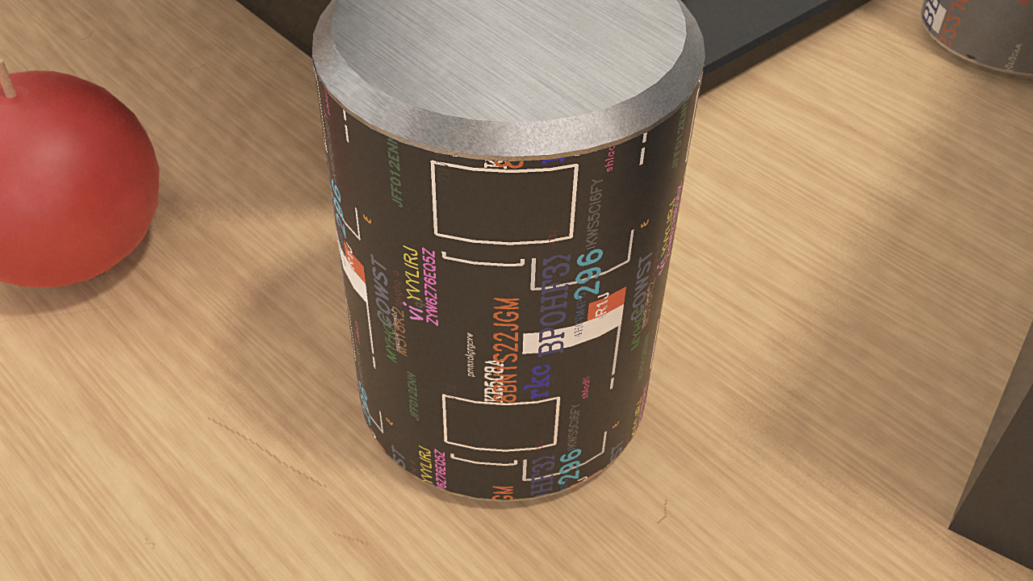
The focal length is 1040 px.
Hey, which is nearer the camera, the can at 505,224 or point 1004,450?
The can at 505,224 sits closer.
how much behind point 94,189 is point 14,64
My estimate is 10.8 cm.
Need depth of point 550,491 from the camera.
That's 24.4 cm.
